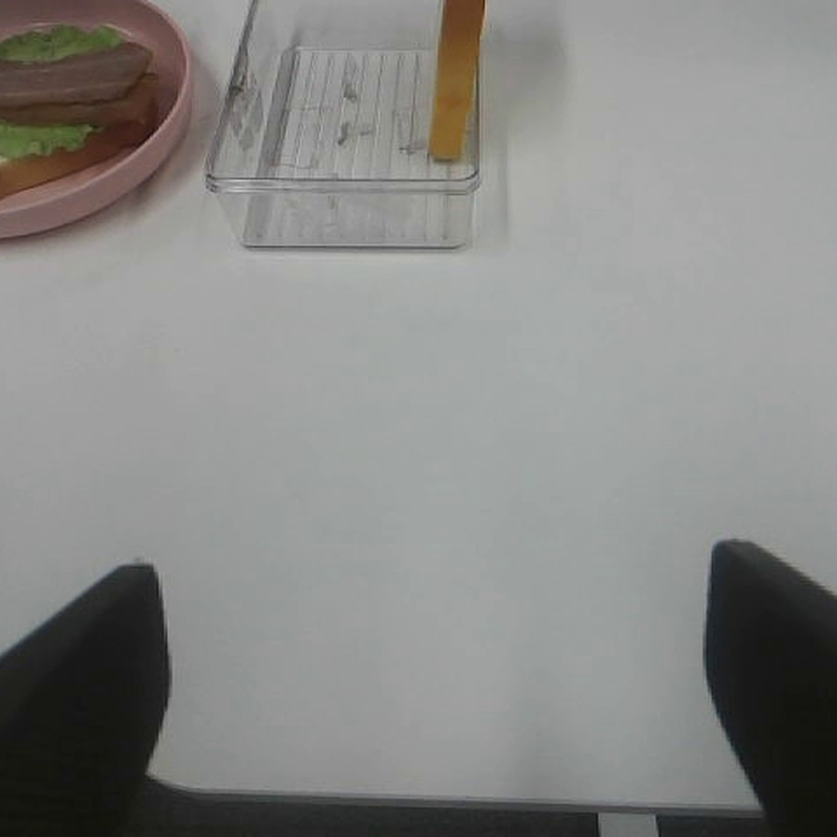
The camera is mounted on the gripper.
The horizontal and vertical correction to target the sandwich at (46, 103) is 7.5 inches left and 1.9 inches up.
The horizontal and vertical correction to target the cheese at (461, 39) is 1.0 inches right and 3.1 inches up.
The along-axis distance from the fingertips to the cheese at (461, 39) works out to 13.8 inches.
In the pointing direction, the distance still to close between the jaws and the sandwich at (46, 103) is 15.2 inches.
